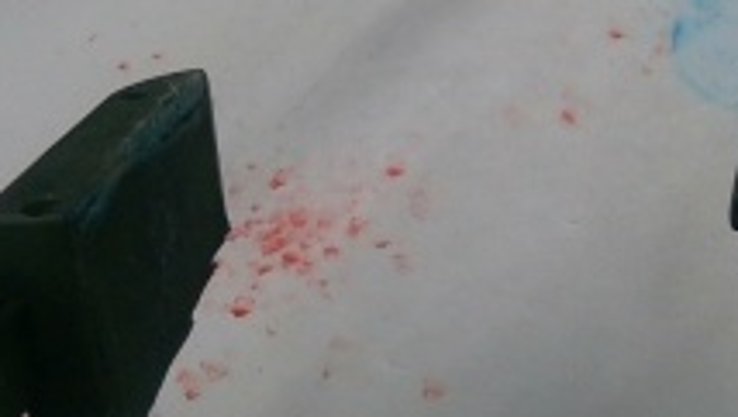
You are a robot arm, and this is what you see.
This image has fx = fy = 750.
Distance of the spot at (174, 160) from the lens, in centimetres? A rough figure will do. The spot at (174, 160) lies at roughly 10 centimetres from the camera.
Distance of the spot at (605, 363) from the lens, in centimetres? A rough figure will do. The spot at (605, 363) lies at roughly 15 centimetres from the camera.
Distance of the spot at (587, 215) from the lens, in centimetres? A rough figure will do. The spot at (587, 215) lies at roughly 17 centimetres from the camera.
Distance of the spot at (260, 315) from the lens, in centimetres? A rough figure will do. The spot at (260, 315) lies at roughly 18 centimetres from the camera.
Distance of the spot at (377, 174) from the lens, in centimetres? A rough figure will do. The spot at (377, 174) lies at roughly 19 centimetres from the camera.
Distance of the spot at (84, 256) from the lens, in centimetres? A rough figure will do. The spot at (84, 256) lies at roughly 8 centimetres from the camera.
